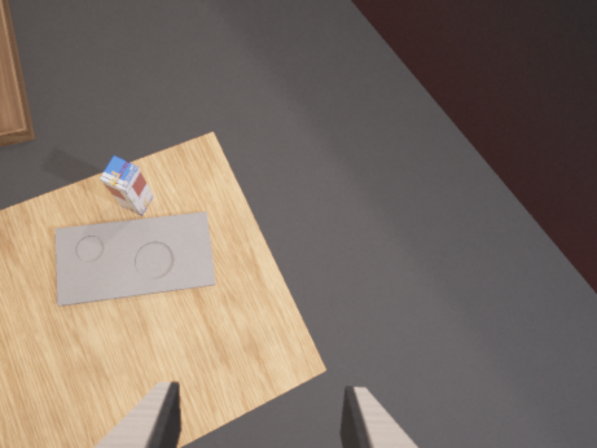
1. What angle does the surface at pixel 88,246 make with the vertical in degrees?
89 degrees.
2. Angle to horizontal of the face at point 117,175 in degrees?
0 degrees.
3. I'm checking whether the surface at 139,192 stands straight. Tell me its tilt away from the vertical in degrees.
0 degrees.
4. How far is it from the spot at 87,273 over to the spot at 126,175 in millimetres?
111 millimeters.
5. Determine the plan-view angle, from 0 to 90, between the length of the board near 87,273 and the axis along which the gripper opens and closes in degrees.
10 degrees.
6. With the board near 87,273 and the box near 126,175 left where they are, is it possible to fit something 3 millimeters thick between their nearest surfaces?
Yes.
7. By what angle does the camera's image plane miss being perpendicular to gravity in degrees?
18 degrees.
